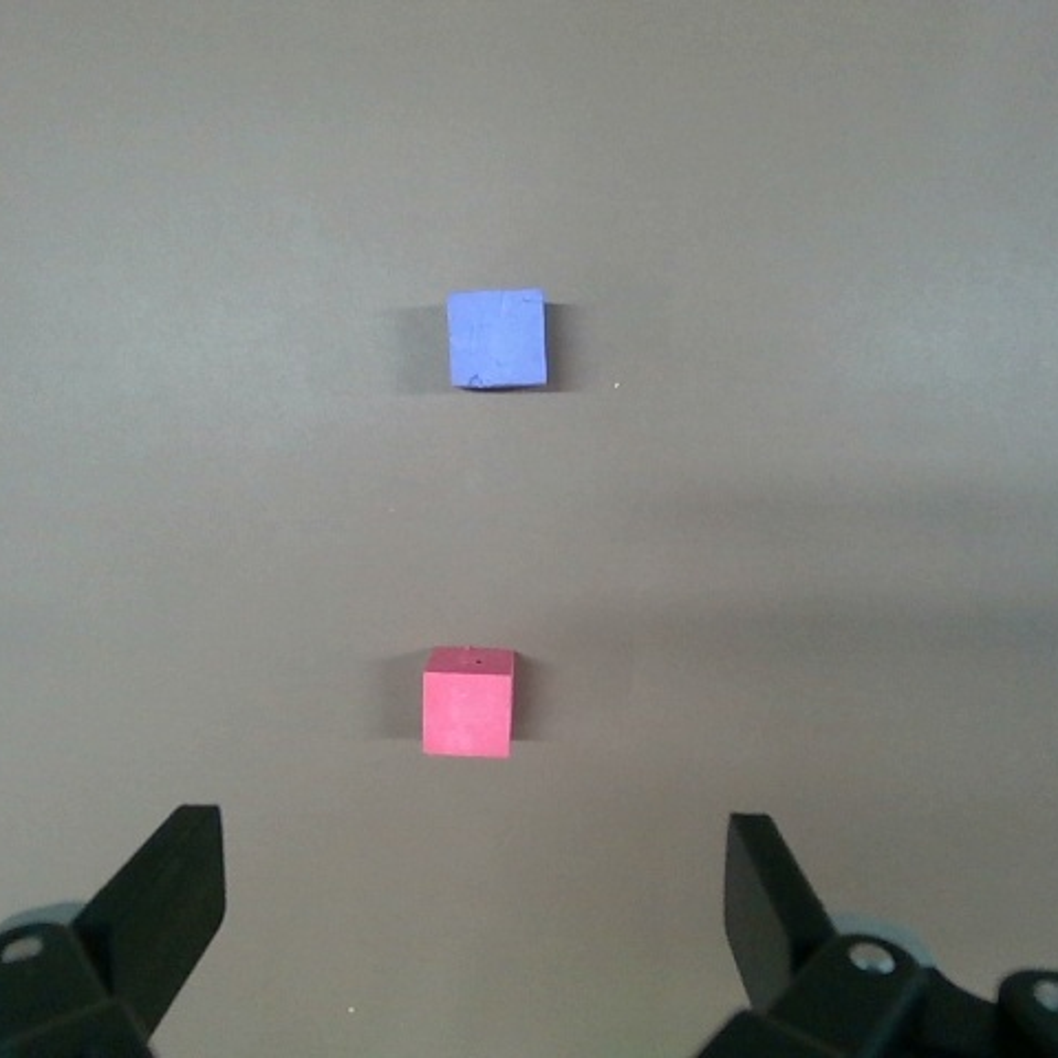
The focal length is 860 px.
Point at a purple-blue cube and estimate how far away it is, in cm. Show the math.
Position in the image: (494, 325)
Opposite edges: (495, 293), (499, 387)
Span in pixels = sqrt((499 - 495)^2 + (387 - 293)^2) = 94 px
Physical span ≈ 5.9 cm
Depth = focal length * physical span / span in pixels = 860 * 5.9 / 94 = 54.0 cm
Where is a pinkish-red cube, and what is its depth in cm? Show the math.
Position in the image: (466, 677)
Opposite edges: (469, 649), (469, 754)
Span in pixels = 754 - 649 = 105 px
Physical span ≈ 7.5 cm
Depth = focal length * physical span / span in pixels = 860 * 7.5 / 105 = 61.4 cm
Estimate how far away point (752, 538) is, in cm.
62.1
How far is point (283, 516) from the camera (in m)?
0.62
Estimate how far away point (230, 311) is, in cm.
59.9
